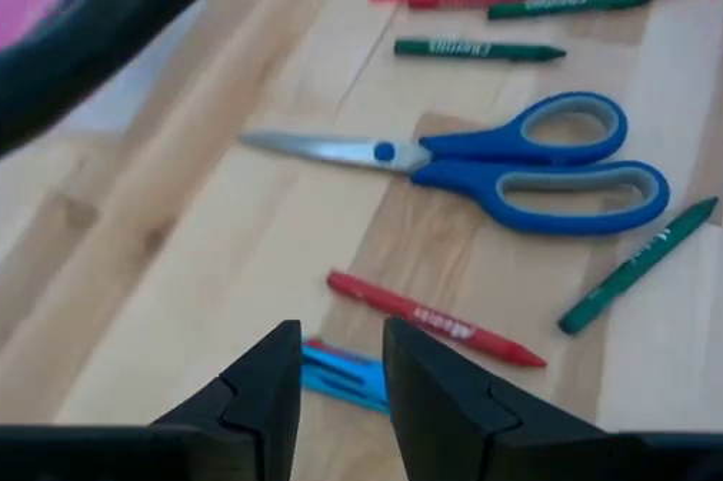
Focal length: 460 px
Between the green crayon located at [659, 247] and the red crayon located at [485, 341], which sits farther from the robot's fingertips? The green crayon.
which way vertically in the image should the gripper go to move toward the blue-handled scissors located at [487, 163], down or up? Up.
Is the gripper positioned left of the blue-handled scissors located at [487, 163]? Yes.
